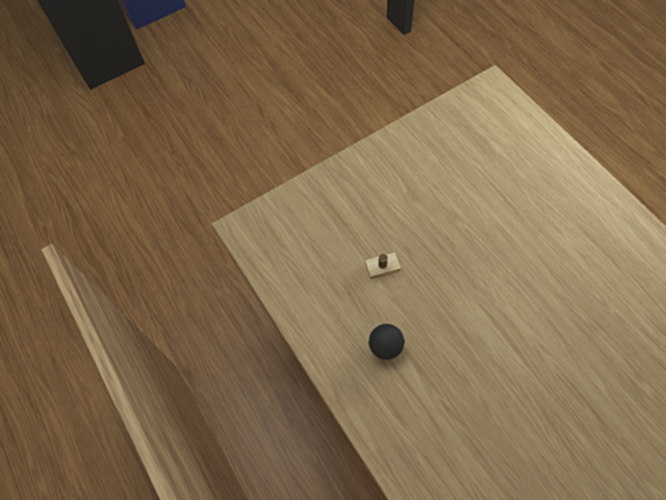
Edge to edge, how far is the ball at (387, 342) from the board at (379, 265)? Approx. 0.111 m.
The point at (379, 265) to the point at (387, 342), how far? Approx. 0.175 m.
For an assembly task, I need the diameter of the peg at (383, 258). Approx. 0.018 m.
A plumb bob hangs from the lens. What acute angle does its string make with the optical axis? Approx. 27 deg.
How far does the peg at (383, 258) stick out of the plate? Approx. 0.031 m.
